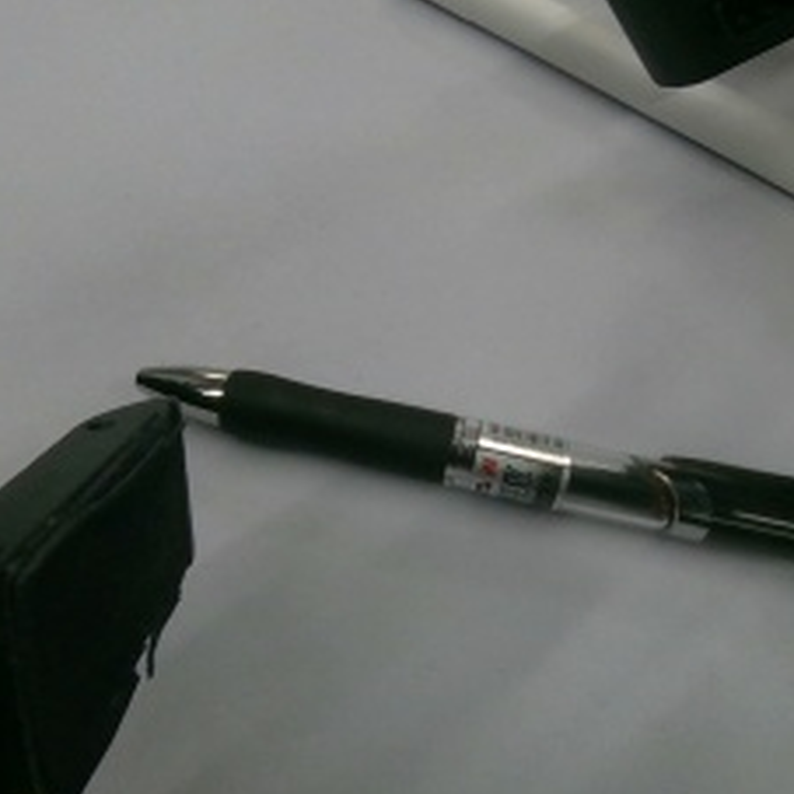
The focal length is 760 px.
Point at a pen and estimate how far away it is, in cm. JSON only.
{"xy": [687, 498], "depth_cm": 12.4}
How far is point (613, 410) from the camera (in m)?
0.138
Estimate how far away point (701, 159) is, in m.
0.170
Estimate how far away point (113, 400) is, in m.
0.131
